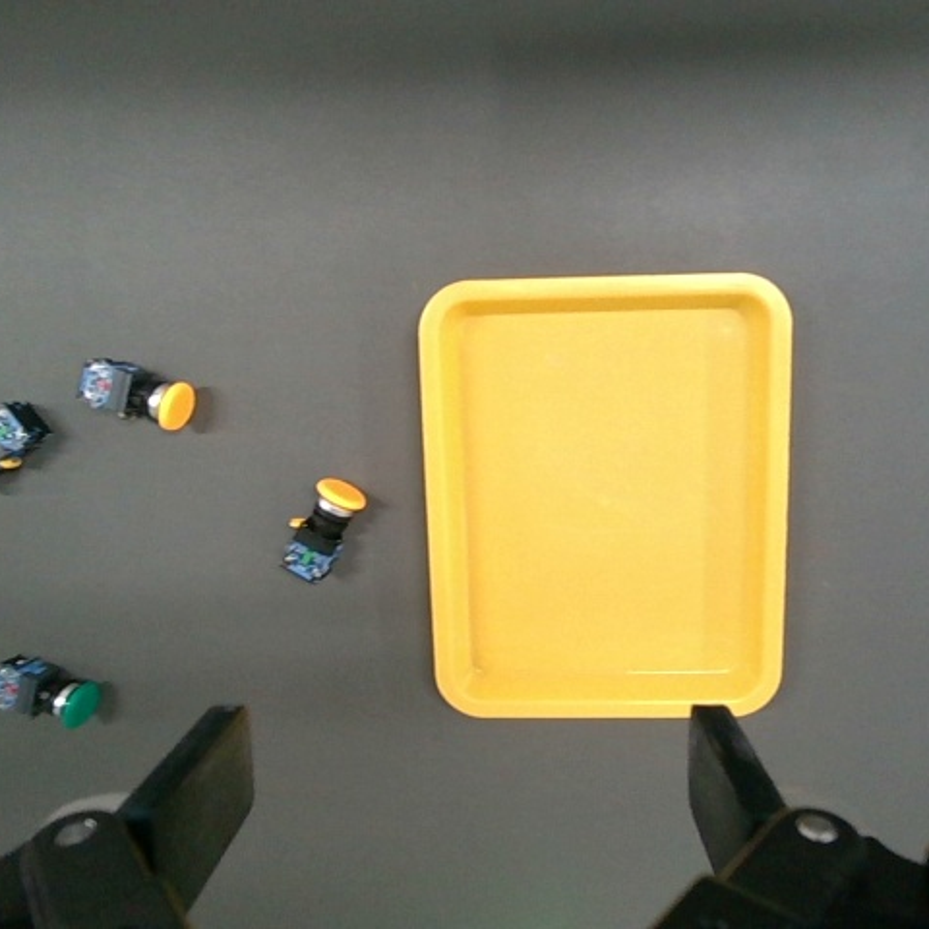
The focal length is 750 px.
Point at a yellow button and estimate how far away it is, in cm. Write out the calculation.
Position in the image: (337, 492)
Endpoints: (317, 482), (364, 505)
Span in the image = sqrt((364 - 317)^2 + (505 - 482)^2) = 52 px
Real span: about 4.0 cm
Distance from the camera = focal length * real span / span in the image = 750 * 4.0 / 52 = 57.7 cm
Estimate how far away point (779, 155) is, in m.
0.537
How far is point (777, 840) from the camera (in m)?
0.105
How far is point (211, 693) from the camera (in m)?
0.626
